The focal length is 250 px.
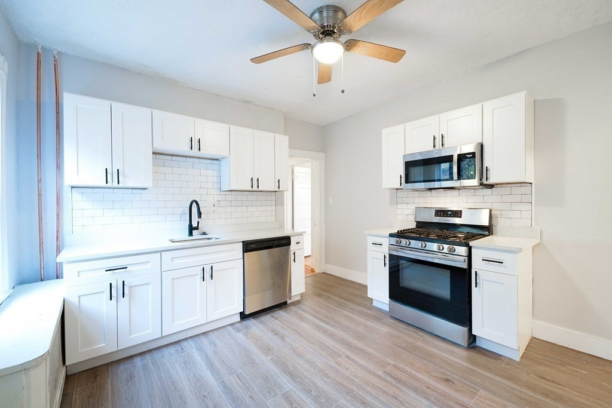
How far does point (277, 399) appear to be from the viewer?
1711 mm

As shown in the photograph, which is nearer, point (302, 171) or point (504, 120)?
point (504, 120)

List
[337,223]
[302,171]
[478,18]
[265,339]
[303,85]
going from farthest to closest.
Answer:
[302,171] > [337,223] > [303,85] > [265,339] > [478,18]

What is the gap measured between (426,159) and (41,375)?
3376 millimetres

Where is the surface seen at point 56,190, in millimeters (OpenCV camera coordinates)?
(-2299, -127, 2320)

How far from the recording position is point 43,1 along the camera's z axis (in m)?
1.76

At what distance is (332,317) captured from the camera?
9.45 ft

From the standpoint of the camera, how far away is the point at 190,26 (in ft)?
6.64

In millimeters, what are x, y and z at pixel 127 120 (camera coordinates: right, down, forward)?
(-1722, -802, 2432)

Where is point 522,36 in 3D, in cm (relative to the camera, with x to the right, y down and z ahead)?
(190, -147, 221)

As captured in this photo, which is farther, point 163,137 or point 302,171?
point 302,171

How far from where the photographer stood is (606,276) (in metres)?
2.07

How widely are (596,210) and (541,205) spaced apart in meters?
0.34

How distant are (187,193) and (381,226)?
2.68 meters

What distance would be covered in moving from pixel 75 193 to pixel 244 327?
2.11m

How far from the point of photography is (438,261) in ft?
7.86

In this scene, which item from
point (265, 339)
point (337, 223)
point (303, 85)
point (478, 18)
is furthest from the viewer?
point (337, 223)

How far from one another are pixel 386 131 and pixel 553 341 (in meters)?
2.70

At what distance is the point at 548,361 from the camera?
80.6 inches

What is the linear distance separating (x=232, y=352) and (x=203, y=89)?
2951mm

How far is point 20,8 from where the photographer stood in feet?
5.96

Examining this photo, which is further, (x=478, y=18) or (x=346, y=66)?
(x=346, y=66)

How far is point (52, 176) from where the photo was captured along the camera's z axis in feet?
7.57
